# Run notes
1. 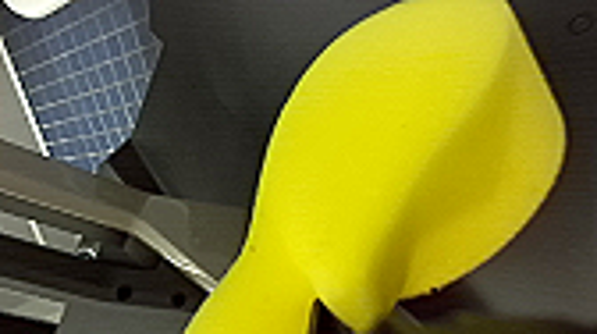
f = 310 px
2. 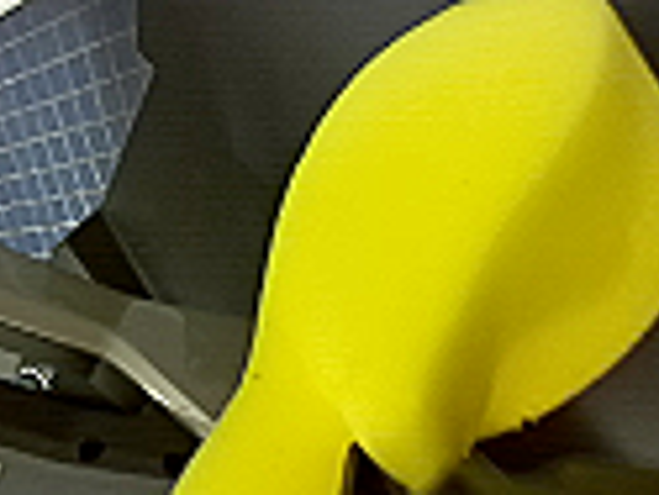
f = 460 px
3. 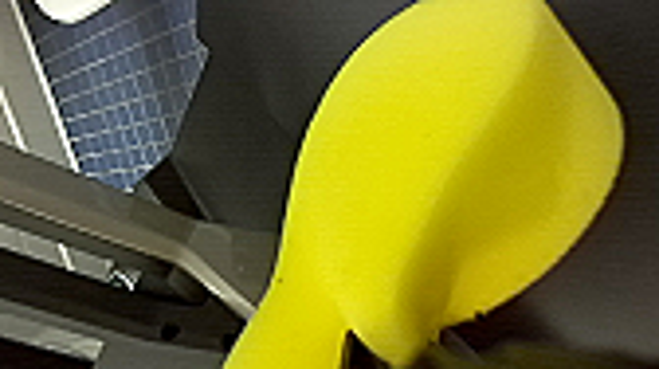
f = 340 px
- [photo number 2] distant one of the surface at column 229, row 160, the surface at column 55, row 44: the surface at column 55, row 44
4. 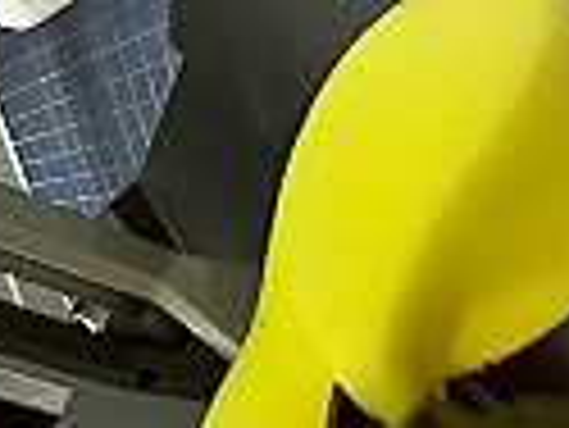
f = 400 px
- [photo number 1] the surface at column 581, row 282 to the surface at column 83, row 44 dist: 96.1cm
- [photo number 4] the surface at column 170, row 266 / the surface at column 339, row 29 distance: 16.3cm
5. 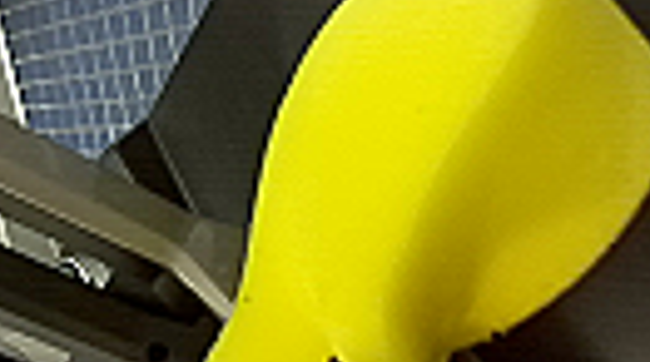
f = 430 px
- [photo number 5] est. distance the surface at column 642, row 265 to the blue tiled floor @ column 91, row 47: 88.9cm
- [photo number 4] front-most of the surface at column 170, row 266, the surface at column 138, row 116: the surface at column 170, row 266
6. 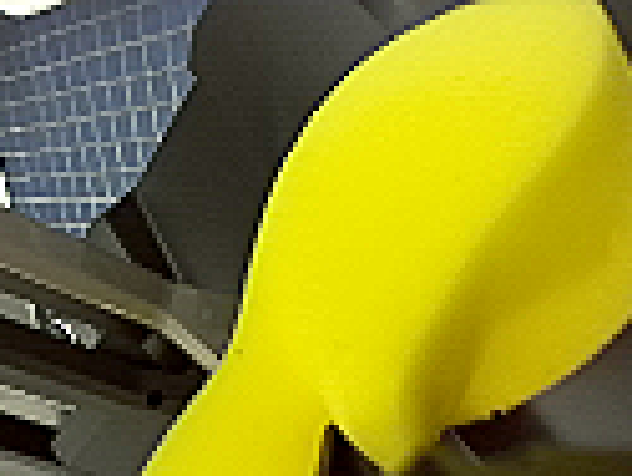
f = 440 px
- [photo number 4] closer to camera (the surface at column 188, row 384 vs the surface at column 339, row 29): the surface at column 188, row 384
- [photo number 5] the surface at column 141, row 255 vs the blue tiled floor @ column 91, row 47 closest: the surface at column 141, row 255
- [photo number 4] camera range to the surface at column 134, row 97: 75.4cm
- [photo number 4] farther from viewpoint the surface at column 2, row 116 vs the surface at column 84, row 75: the surface at column 2, row 116
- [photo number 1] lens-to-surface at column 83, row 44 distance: 75.6cm
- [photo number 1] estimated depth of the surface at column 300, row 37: 23.0cm
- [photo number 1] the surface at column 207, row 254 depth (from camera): 19.5cm
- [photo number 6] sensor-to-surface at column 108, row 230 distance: 45.3cm
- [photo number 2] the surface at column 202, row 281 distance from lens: 35.6cm
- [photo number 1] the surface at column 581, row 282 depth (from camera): 16.4cm
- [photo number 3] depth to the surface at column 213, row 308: 18.8cm
